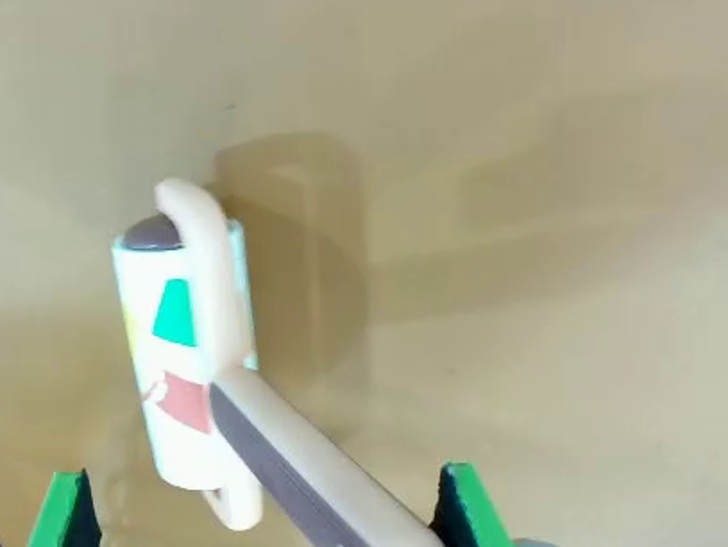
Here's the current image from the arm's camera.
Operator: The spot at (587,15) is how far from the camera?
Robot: 18.2 cm.
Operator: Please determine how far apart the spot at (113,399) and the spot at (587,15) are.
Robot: 24.1 cm.
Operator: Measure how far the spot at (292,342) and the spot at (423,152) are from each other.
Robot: 8.8 cm.
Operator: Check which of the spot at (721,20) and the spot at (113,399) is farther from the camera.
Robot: The spot at (113,399).
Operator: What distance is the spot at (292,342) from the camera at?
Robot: 24.4 cm.
